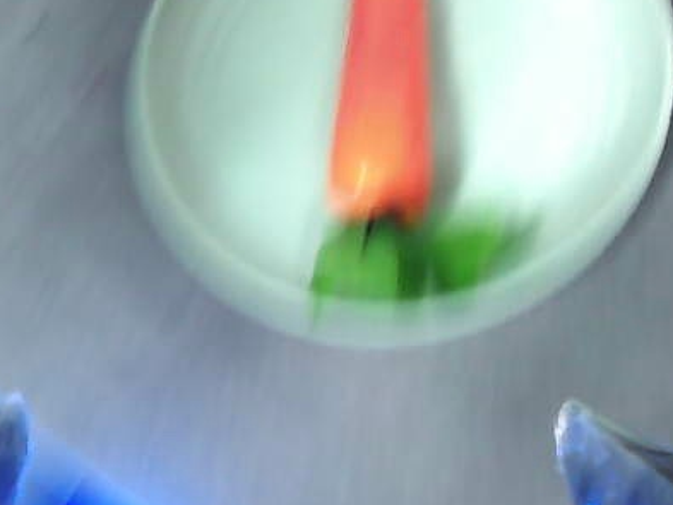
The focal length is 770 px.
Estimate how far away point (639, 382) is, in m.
0.27
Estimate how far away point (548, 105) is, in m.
0.29
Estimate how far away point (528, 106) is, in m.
0.30
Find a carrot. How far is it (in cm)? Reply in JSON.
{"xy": [379, 175], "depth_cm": 26.4}
